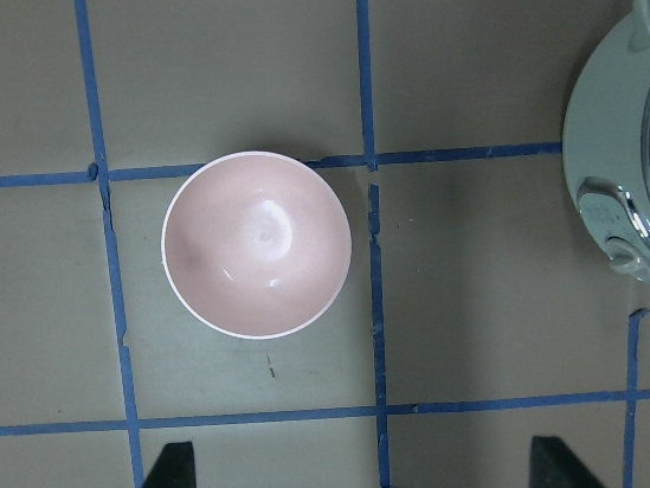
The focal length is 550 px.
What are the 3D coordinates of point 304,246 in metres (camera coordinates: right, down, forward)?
(-0.018, 0.003, 0.487)

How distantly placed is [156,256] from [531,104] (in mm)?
358

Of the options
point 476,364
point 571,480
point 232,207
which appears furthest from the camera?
point 476,364

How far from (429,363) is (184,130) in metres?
0.308

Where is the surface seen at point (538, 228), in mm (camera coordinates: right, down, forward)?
(192, -14, 498)

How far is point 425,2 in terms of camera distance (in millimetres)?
468

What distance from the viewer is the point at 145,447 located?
523 millimetres

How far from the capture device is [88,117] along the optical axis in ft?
1.564

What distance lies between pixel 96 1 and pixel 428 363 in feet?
1.418

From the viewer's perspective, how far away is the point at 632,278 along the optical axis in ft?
1.658

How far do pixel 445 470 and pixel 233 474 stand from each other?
0.678 ft

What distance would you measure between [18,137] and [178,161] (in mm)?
141

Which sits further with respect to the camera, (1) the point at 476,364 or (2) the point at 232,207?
(1) the point at 476,364

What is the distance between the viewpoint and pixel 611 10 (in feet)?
1.547

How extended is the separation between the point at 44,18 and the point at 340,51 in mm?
253

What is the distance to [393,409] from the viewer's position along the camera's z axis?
0.521 meters

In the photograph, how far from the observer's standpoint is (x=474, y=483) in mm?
534

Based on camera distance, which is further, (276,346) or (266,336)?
(276,346)

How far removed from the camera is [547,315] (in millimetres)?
510

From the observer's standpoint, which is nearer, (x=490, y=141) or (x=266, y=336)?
(x=266, y=336)

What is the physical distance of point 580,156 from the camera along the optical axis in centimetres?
44.2

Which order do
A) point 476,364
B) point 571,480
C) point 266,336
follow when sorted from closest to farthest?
point 571,480 < point 266,336 < point 476,364

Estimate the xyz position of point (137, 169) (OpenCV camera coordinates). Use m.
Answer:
(-0.166, -0.066, 0.484)
